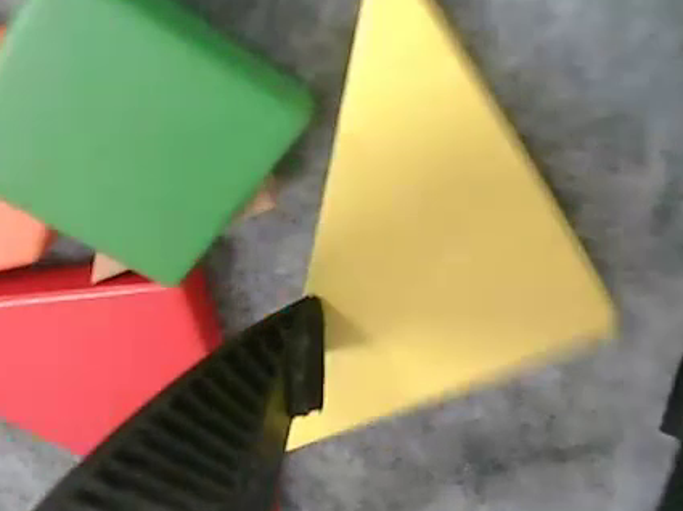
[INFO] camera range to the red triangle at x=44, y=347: 13.0 cm
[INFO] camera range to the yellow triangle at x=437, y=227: 11.6 cm
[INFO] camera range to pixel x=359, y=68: 10.3 cm
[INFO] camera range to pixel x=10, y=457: 16.0 cm
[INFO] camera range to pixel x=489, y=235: 11.6 cm
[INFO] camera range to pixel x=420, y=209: 11.5 cm
